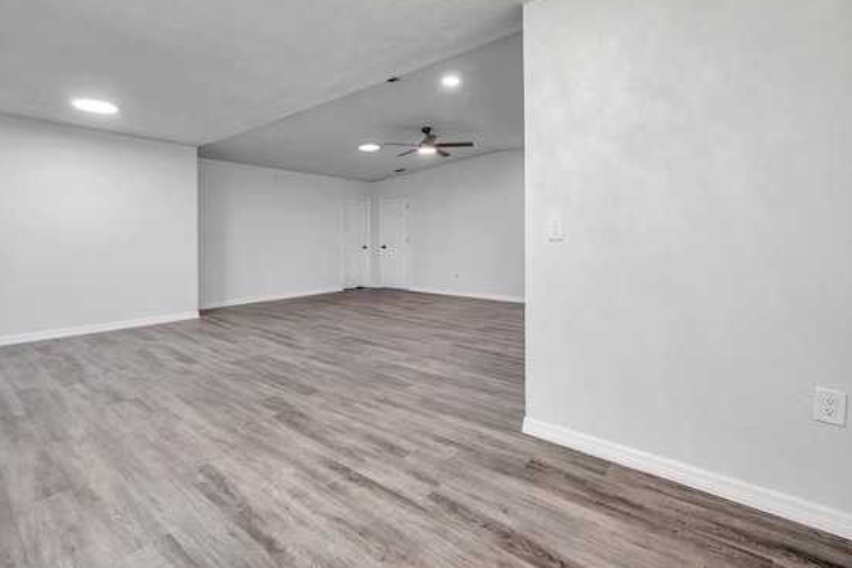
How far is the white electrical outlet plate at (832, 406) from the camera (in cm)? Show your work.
Opposite edges: (831, 389), (831, 424)
Physical span ≈ 13.4 cm
Span in pixels = 424 − 389 = 35 px
Focal length ≈ 380 px
Depth = focal length × physical span / span in pixels = 380 × 13.4 / 35 = 145.5 cm
